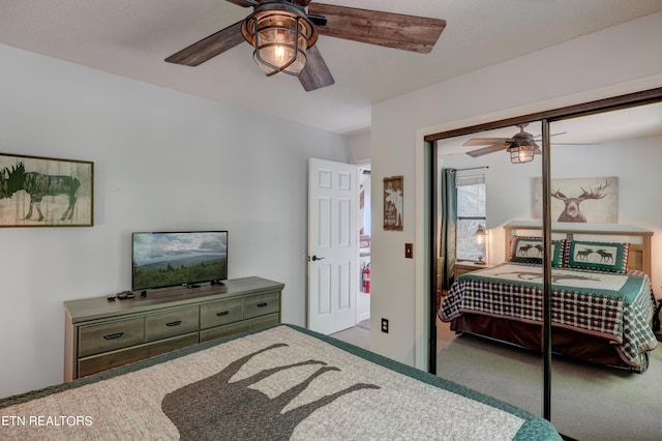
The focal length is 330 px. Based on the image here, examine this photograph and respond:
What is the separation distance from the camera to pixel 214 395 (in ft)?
3.84

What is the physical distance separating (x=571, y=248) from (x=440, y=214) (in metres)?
0.93

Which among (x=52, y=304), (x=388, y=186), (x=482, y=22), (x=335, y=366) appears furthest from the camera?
(x=388, y=186)

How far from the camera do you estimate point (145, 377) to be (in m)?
1.30

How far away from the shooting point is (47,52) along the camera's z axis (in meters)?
2.22

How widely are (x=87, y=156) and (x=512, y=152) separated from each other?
10.0ft

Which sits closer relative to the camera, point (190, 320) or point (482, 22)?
point (482, 22)

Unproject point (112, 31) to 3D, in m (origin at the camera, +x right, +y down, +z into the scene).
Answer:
(-1.29, -1.12, 1.97)

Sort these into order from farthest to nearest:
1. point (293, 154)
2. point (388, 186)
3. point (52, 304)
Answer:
point (293, 154), point (388, 186), point (52, 304)

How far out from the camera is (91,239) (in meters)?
2.47

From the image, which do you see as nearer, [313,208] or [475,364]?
[475,364]

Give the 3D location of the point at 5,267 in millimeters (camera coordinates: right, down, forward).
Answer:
(-2095, 303, 2145)

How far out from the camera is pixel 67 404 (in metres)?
1.11

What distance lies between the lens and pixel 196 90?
9.41ft

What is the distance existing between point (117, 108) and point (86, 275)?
129 centimetres

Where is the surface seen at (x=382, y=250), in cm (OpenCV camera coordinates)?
(47, 27, 307)

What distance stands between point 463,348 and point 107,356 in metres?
2.53

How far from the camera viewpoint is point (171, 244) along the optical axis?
8.99 ft

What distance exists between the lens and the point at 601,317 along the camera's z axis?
6.53ft

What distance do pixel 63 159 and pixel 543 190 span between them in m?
3.26

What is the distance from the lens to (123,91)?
2.60 m

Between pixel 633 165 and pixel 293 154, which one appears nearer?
pixel 633 165

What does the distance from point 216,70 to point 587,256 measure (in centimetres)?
280
